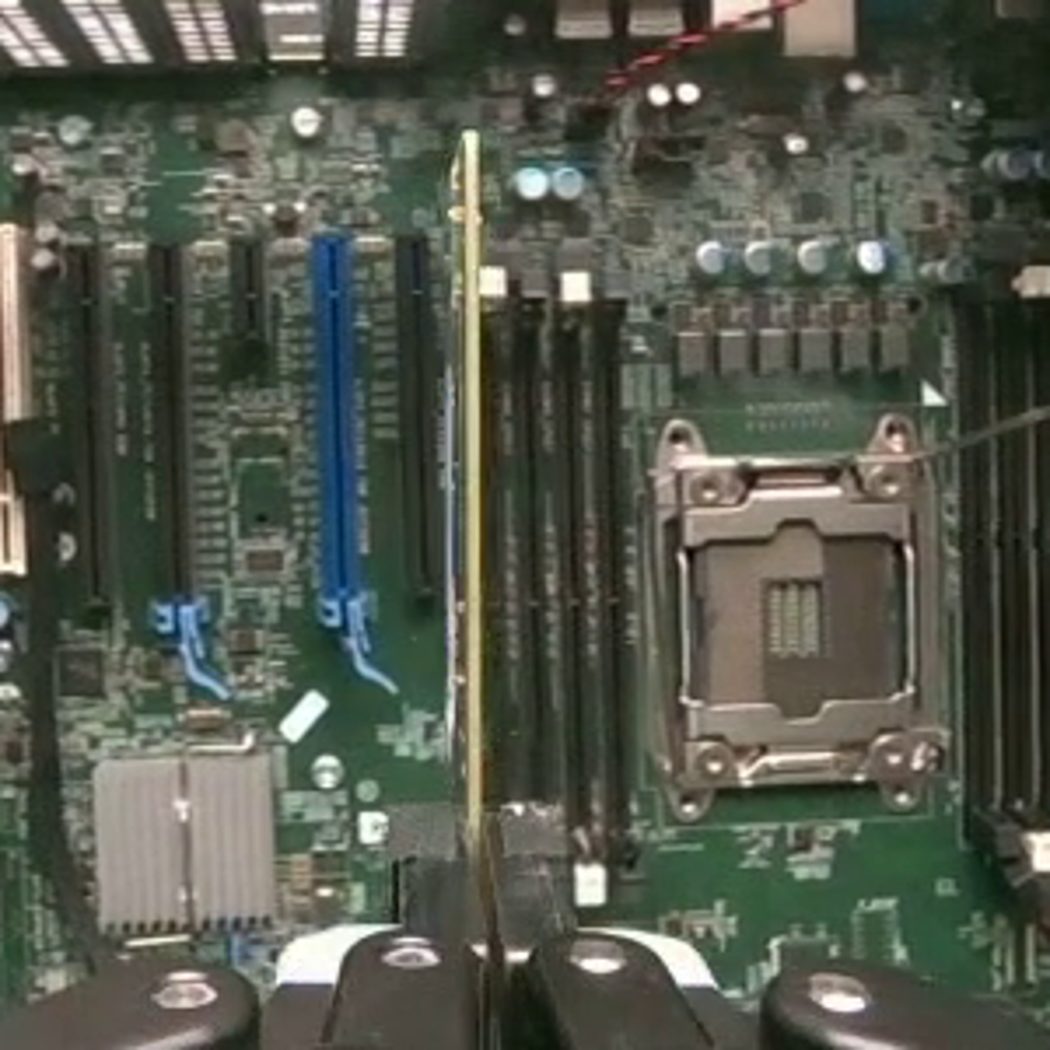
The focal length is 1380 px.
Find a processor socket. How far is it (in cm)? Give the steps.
Pixel: (789, 565)
Edges: (787, 459), (800, 785)
Size in the image = √((800 − 787)² + (785 − 459)²) = 326 px
Real size ≈ 8.3 cm
Distance = focal length × real size ÷ size in the image = 1380 × 8.3 ÷ 326 = 35.1 cm
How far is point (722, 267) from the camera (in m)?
0.352
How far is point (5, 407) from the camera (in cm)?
33.5
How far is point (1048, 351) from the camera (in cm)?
35.5
